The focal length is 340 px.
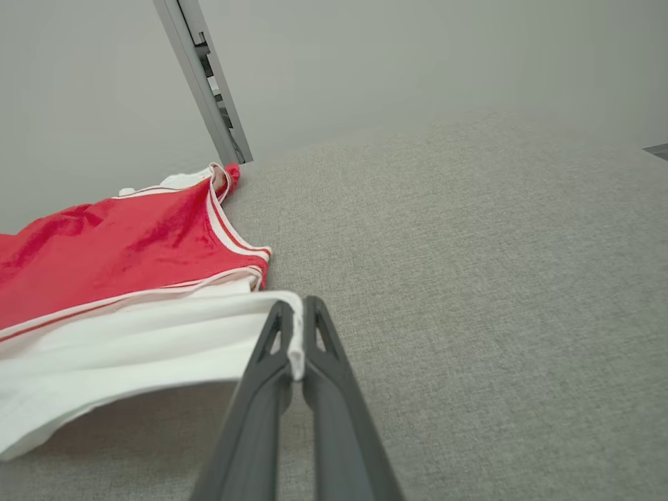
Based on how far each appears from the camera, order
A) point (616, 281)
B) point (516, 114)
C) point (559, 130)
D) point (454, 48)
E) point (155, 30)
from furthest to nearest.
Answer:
point (454, 48), point (155, 30), point (516, 114), point (559, 130), point (616, 281)

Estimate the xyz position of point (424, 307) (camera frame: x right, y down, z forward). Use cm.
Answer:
(5.0, 3.2, 19.6)

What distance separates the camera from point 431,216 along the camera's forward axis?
259 millimetres

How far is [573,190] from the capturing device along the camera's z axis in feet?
0.857

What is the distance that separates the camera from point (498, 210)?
0.253 metres

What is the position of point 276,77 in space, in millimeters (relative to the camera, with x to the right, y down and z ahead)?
(-110, -325, 661)

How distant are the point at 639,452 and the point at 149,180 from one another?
0.808m

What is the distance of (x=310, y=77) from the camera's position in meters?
0.669

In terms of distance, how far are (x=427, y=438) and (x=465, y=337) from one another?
0.055 meters

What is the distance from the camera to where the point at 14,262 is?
286 millimetres

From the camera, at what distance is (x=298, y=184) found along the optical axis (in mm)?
338

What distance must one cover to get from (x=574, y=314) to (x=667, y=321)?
3.8 centimetres

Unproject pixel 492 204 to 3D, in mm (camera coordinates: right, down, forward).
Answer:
(111, -32, 260)

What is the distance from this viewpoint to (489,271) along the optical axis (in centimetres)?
20.9

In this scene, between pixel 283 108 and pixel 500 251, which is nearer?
pixel 500 251

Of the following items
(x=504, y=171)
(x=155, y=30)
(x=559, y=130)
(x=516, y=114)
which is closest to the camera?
(x=504, y=171)

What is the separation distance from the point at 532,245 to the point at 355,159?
195 mm

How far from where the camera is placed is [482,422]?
0.484ft

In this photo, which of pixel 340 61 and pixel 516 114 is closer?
pixel 516 114

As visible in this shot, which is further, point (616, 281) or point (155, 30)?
point (155, 30)

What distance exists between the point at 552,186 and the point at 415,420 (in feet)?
0.678

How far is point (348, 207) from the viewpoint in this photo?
0.933ft

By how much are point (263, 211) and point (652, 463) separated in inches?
10.94
